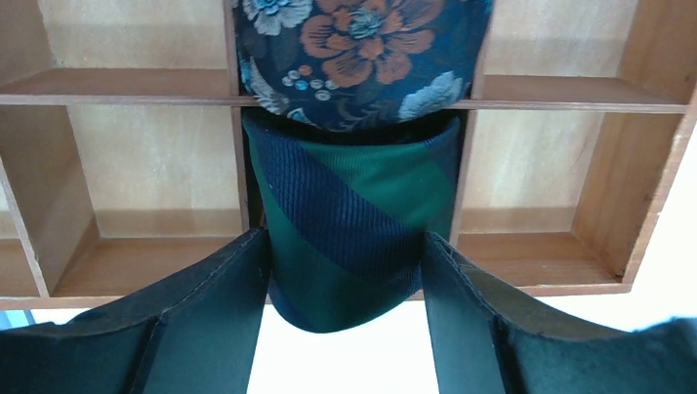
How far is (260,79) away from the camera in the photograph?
0.116 meters

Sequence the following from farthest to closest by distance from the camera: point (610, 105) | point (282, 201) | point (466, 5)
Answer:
point (610, 105), point (282, 201), point (466, 5)

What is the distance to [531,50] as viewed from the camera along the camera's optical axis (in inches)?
7.28

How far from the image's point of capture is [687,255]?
0.246 metres

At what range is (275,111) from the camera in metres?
0.117

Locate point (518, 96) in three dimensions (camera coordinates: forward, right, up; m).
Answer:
(0.155, 0.064, 0.038)

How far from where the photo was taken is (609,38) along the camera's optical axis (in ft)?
0.604

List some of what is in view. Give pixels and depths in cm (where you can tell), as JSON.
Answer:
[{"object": "wooden divided tray", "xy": [572, 95], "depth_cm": 16.0}, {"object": "rolled green-and-navy striped tie", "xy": [348, 211]}, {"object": "rolled floral tie", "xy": [362, 30]}]

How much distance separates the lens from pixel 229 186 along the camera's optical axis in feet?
0.683

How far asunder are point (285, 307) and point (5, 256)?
0.487 ft

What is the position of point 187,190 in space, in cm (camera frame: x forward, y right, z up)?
(20.8, -7.8, 0.3)

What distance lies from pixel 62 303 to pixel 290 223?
0.120 metres

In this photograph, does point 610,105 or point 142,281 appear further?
point 142,281

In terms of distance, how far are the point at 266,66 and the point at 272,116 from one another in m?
0.026

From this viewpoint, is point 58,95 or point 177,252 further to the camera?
point 177,252

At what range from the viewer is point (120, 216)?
0.212 m

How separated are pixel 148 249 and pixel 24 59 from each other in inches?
3.78

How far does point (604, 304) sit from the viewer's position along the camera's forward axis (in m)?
0.260
